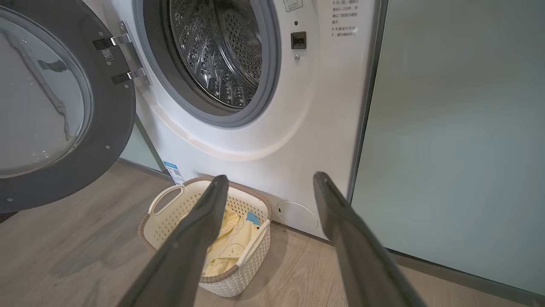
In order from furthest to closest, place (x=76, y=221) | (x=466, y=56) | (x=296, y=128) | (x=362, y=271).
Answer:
(x=76, y=221) > (x=296, y=128) > (x=466, y=56) > (x=362, y=271)

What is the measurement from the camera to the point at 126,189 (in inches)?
33.10

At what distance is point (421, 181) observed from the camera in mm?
311

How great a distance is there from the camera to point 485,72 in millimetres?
205

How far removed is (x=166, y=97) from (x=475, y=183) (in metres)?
0.610

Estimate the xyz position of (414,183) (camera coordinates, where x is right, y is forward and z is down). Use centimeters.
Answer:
(22.2, 31.9, 4.7)

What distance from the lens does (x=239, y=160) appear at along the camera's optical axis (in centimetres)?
48.7

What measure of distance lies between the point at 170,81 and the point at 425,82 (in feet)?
1.554

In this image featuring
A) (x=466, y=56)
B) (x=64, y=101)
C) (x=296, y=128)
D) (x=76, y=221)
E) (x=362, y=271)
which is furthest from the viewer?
(x=76, y=221)

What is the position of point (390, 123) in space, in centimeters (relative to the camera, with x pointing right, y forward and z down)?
(16.2, 28.1, -4.1)

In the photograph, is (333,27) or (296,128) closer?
(333,27)

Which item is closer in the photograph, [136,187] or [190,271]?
[190,271]

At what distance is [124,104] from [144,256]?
1.380 ft

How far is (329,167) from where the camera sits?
0.377 m

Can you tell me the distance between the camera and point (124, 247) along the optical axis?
61.5 centimetres

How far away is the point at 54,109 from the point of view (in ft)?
1.342

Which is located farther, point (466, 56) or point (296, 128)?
point (296, 128)

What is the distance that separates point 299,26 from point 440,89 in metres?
0.188

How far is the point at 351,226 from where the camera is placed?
0.237 feet

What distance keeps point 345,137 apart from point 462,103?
143mm

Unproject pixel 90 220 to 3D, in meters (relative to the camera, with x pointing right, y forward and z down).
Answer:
(-0.651, 0.724, 0.240)

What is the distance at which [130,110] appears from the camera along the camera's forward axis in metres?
0.484

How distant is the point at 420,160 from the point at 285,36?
0.261m
